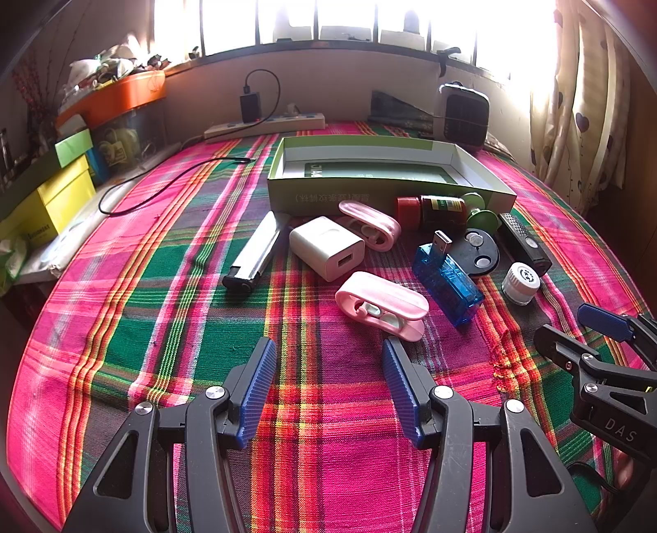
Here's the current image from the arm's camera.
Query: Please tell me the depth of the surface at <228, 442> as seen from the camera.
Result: 59 mm
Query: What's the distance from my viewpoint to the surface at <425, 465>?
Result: 82 mm
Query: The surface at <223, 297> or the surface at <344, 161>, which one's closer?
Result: The surface at <223, 297>
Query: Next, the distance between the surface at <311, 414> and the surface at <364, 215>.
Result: 130 mm
